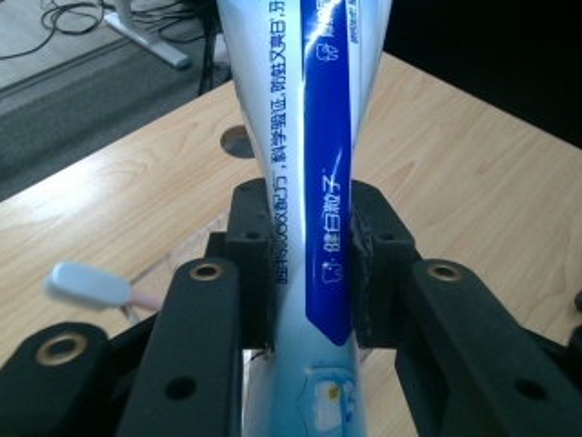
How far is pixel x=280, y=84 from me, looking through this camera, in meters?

0.089

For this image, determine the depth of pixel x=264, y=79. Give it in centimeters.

9.0

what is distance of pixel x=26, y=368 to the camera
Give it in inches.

2.1

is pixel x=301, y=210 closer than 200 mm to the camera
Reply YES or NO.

YES.

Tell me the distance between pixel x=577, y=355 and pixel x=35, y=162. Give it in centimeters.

133.6

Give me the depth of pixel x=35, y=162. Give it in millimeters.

1121

